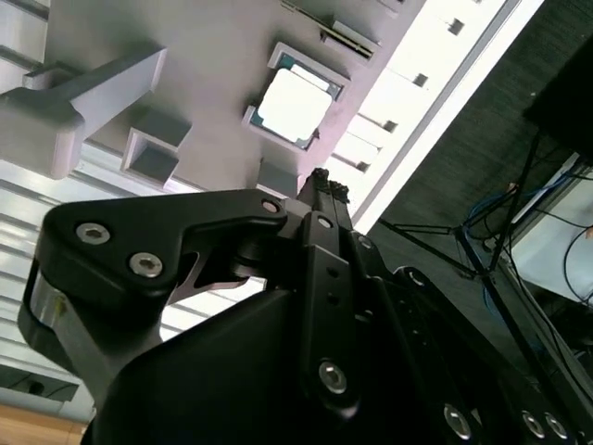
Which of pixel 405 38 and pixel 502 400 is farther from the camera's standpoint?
pixel 405 38

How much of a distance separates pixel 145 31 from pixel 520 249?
4.414ft

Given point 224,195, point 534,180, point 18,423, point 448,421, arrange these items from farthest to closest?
point 534,180 → point 18,423 → point 224,195 → point 448,421

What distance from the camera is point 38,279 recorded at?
0.07 metres

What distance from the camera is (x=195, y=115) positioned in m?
0.28

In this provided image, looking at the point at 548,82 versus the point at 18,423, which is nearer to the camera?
the point at 18,423

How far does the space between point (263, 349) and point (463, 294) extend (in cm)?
168.5

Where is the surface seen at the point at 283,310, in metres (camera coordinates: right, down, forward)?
(-0.003, 0.020, 0.084)

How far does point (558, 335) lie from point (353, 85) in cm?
110.6

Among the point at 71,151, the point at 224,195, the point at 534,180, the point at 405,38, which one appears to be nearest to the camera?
the point at 224,195

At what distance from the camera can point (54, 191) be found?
32.9 centimetres

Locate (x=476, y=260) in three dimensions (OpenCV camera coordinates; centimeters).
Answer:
(53.7, 11.6, 108.2)

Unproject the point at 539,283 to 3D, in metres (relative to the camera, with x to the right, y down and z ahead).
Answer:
(0.902, 0.230, 1.340)

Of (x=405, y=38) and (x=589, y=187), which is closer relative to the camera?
(x=405, y=38)

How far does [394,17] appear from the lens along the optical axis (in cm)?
23.9

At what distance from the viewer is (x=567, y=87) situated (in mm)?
1020

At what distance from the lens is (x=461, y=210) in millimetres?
1331

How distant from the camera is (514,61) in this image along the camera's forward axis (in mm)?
1031

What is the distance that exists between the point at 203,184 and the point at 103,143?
3.44 inches

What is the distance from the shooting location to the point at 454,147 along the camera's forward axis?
1190 millimetres

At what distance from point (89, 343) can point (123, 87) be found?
0.18 m

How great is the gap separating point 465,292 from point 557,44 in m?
0.96

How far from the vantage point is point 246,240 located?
0.10m
